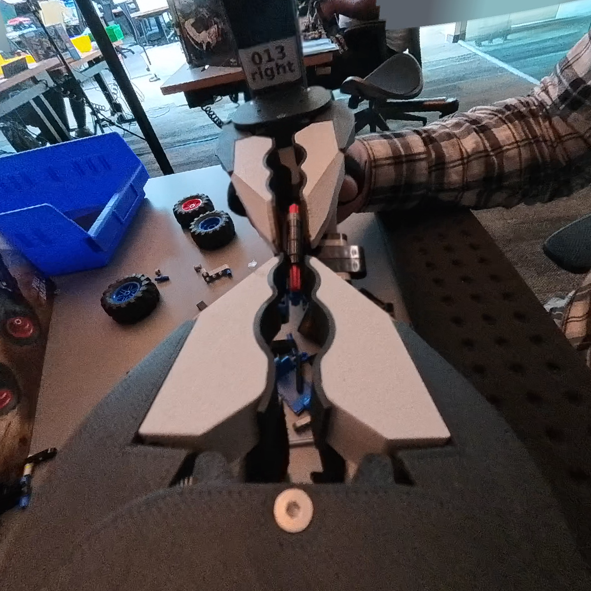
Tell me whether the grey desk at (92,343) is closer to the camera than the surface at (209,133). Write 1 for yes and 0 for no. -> 1
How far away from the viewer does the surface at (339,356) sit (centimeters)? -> Approximately 8.3 centimeters.
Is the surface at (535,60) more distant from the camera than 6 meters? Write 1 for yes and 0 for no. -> 0
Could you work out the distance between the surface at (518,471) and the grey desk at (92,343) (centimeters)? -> My estimate is 36.9 centimeters.
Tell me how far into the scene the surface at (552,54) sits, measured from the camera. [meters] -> I'd say 2.593 meters.
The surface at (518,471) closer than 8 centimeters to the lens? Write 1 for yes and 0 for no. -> 1
